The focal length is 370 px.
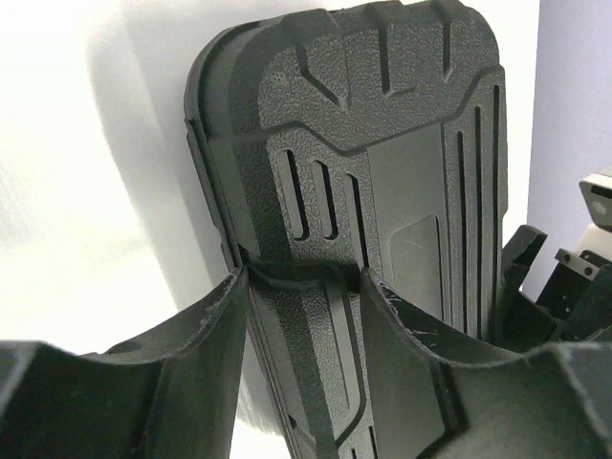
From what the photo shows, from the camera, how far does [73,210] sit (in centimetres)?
13.3

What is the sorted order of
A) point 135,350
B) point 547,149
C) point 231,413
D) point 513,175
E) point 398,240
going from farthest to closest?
point 547,149 → point 513,175 → point 398,240 → point 231,413 → point 135,350

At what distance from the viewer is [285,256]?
0.127 m

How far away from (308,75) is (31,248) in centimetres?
10.9

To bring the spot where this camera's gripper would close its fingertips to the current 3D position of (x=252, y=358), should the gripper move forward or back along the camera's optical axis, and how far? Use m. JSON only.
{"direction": "forward", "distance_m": 0.055}

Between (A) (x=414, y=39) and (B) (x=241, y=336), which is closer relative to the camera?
(B) (x=241, y=336)

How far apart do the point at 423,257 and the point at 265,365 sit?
86 millimetres

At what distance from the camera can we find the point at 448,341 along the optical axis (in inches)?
3.01

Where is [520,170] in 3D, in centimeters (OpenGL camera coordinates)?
(28.0, 7.7, -48.1)

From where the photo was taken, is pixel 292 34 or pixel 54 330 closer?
pixel 292 34

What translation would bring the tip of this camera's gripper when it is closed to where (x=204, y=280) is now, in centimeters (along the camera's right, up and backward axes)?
(-4.5, -0.6, -2.6)

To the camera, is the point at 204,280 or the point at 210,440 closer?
the point at 210,440

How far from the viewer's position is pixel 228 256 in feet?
0.495

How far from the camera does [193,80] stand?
0.127m

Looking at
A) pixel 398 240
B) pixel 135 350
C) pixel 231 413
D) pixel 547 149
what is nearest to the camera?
pixel 135 350

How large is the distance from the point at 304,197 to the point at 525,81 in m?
0.441

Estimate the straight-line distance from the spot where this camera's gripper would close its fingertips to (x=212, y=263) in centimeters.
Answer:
5.0

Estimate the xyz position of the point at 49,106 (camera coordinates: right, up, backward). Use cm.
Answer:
(-8.5, 4.1, -12.4)

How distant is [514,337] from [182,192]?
255 mm

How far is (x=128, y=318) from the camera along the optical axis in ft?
0.504

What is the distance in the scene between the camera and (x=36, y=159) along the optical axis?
0.123 m

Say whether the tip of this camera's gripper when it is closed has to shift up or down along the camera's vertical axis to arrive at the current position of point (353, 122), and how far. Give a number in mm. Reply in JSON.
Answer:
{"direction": "up", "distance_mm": 55}

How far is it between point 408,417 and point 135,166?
0.421 ft

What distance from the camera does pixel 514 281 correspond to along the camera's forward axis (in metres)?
0.275

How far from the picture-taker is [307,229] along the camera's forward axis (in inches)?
5.04

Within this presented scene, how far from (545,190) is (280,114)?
60.7cm

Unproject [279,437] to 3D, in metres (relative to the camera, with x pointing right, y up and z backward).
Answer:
(-0.016, -0.131, -0.234)
